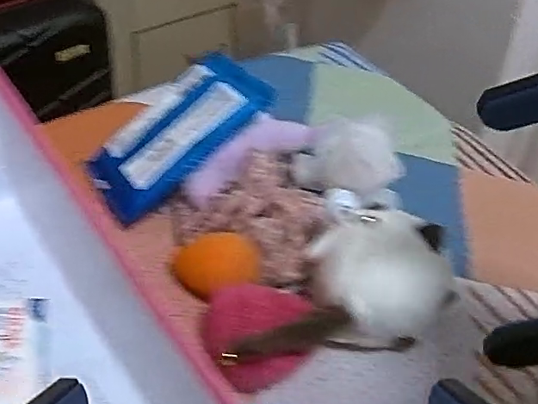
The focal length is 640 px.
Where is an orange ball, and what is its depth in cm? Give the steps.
Position in the image: (218, 261)
Endpoints: (177, 278), (257, 248)
Span in pixels = √((257 - 177)² + (278 - 248)²) = 85 px
True span ≈ 5.1 cm
Depth = focal length × true span / span in pixels = 640 × 5.1 / 85 = 38.4 cm
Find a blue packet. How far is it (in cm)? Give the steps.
Position in the image: (146, 159)
Endpoints: (105, 197), (248, 72)
Span in pixels = √((248 - 105)² + (197 - 72)²) = 190 px
True span ≈ 13.2 cm
Depth = focal length × true span / span in pixels = 640 × 13.2 / 190 = 44.5 cm
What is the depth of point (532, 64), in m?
0.965
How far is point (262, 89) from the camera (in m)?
0.423
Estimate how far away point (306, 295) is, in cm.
37.3
